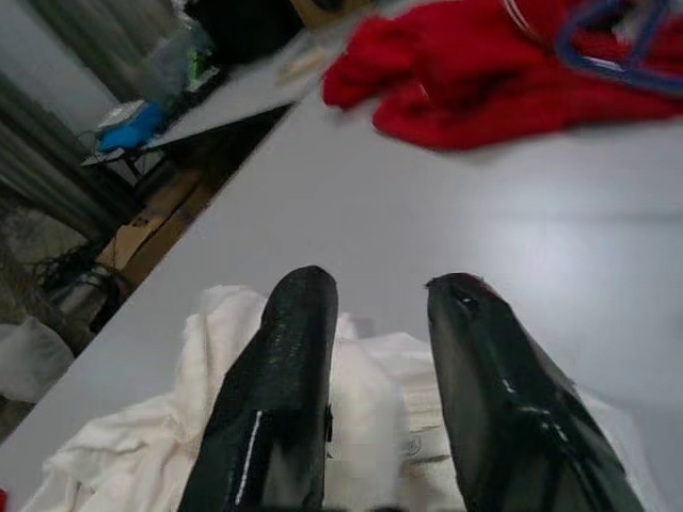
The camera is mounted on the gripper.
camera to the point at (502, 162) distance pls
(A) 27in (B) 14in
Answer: (B) 14in
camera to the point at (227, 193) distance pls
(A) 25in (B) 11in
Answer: (A) 25in
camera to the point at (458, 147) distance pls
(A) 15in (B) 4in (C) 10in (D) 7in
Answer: (A) 15in
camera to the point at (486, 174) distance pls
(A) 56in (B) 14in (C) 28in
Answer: (B) 14in
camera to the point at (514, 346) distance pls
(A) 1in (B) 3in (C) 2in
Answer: (B) 3in
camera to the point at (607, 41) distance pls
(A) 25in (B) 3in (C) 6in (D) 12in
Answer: (D) 12in
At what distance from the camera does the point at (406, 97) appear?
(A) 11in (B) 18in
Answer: (B) 18in
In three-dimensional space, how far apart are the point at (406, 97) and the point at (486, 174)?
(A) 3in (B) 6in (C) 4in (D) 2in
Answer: (B) 6in
